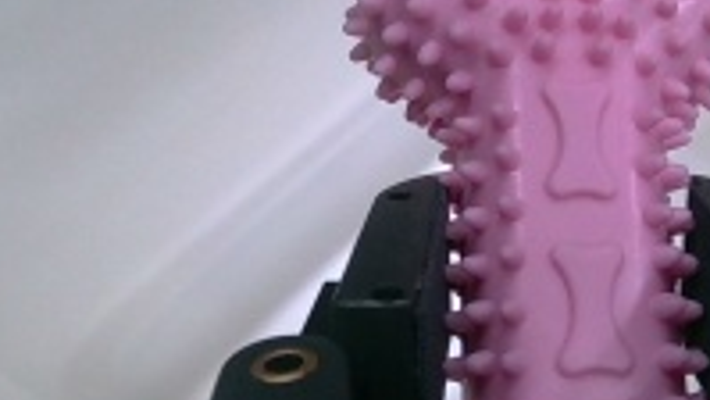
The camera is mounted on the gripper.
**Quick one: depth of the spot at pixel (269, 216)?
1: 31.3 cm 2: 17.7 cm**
1

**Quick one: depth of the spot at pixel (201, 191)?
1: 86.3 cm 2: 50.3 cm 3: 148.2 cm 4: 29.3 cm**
4

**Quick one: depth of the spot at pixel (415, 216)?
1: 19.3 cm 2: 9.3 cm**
2

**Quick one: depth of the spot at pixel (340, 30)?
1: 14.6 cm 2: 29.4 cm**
2

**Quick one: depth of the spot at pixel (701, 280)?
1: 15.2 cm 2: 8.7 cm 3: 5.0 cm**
2

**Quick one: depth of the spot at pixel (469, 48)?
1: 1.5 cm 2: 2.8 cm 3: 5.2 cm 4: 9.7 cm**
4

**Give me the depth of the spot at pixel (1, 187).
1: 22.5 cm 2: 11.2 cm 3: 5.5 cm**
1

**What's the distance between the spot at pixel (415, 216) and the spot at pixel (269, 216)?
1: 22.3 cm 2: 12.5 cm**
1

